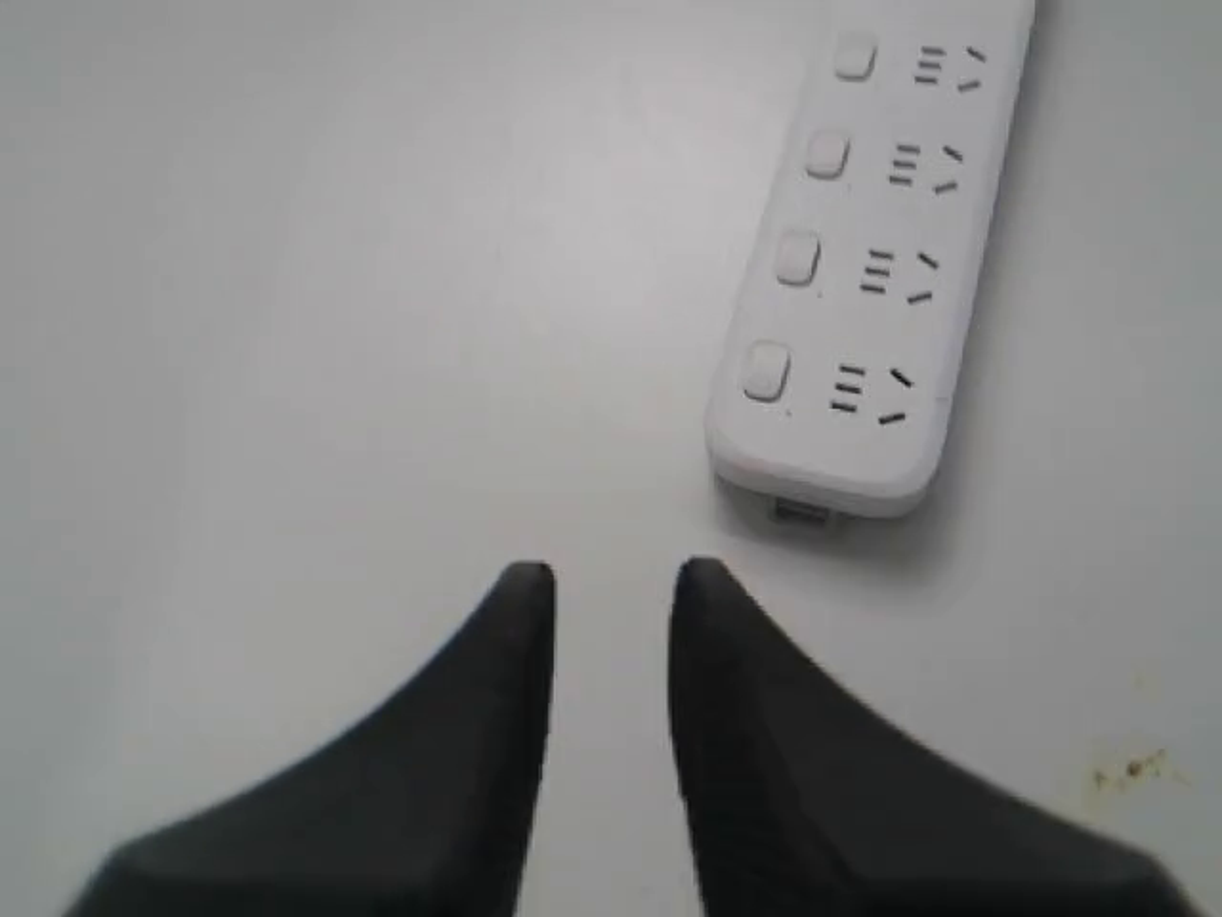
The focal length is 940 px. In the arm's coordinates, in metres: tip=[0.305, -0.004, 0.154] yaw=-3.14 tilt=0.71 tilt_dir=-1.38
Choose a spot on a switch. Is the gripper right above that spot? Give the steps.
Switch: at (766, 371)
Spot straight below the gripper: (702, 713)
Gap right in the image ≈ 0.024 m
Gap up in the image ≈ 0.101 m
Image right, in the arm's axes = (cos(yaw), sin(yaw)) = (cos(-3.14), sin(-3.14)) = (-1.000, -0.002)
Image up, in the arm's axes = (-sin(yaw), cos(yaw)) = (0.002, -1.000)
Move = gap right × image right + gap up × image up = 0.024 × (-1.000, -0.002) + 0.101 × (0.002, -1.000) = (-0.024, -0.101) m
Goal = tip + move = (0.305, -0.004) + (-0.024, -0.101) = (0.281, -0.105) m
Distance to move = √((-0.024)² + (-0.101)²) = 0.104 m
Lined up (within 0.02 m)? 0.104 ≥ 0.02, so no
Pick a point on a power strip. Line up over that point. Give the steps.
Power strip: at (833, 386)
Spot straight below the gripper: (702, 713)
Gap right in the image ≈ 0.044 m
Gap up in the image ≈ 0.095 m
Image right, in the arm's axes = (cos(yaw), sin(yaw)) = (cos(-3.14), sin(-3.14)) = (-1.000, -0.002)
Image up, in the arm's axes = (-sin(yaw), cos(yaw)) = (0.002, -1.000)
Move = gap right × image right + gap up × image up = 0.044 × (-1.000, -0.002) + 0.095 × (0.002, -1.000) = (-0.044, -0.095) m
Goal = tip + move = (0.305, -0.004) + (-0.044, -0.095) = (0.261, -0.099) m
Distance to move = √((-0.044)² + (-0.095)²) = 0.105 m
Lined up already (within 0.02 m)? 0.105 ≥ 0.02, so no
